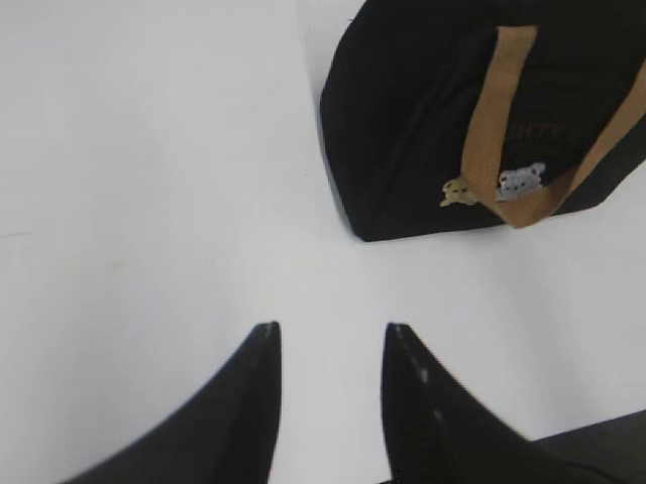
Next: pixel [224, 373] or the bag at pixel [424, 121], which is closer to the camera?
pixel [224, 373]

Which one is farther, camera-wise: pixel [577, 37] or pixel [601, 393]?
pixel [601, 393]

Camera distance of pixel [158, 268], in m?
about 0.370 m

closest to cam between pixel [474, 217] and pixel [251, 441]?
pixel [251, 441]

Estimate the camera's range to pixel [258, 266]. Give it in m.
about 0.377 m

